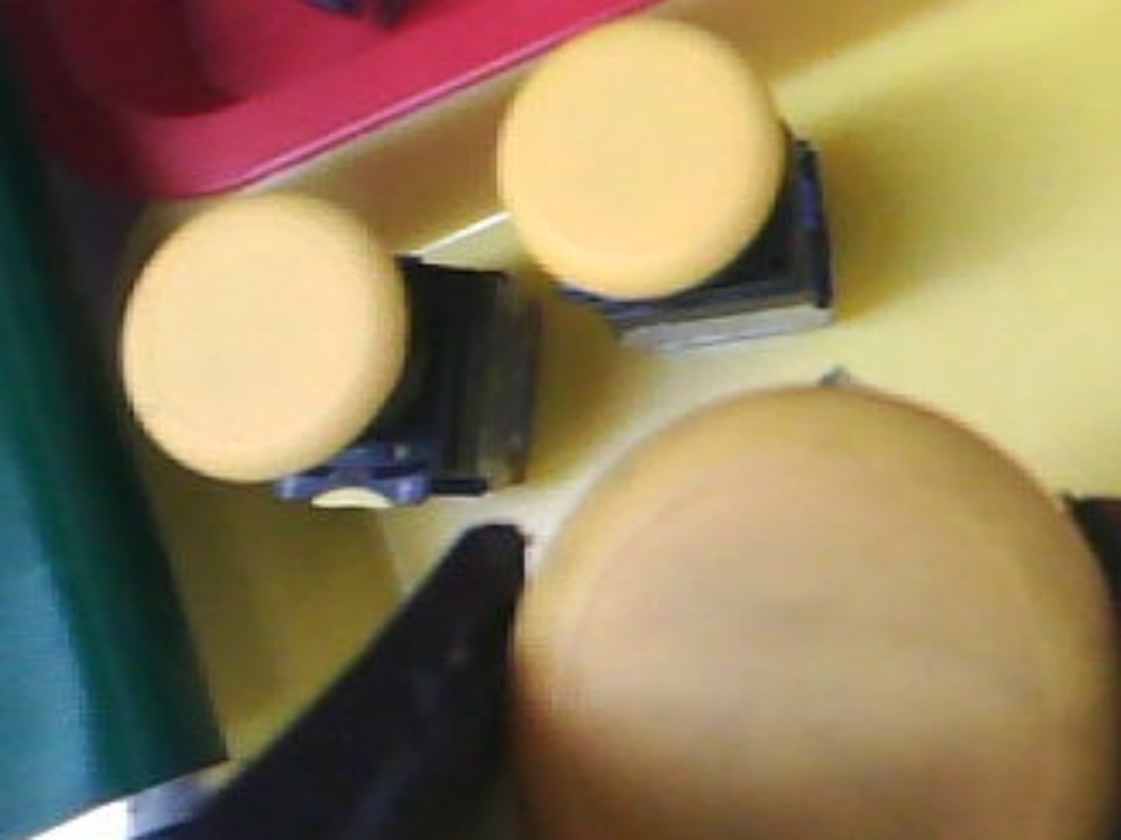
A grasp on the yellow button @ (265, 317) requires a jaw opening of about 38 millimeters.
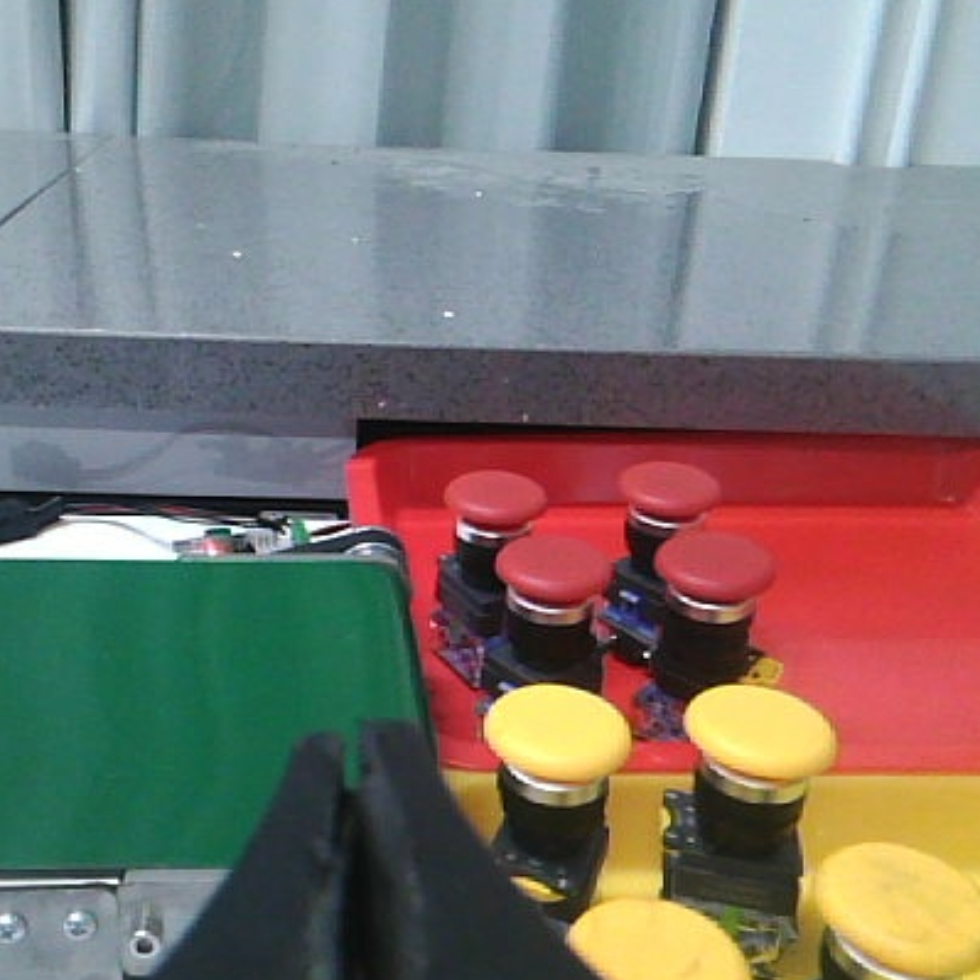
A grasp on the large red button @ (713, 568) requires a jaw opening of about 37 millimeters.
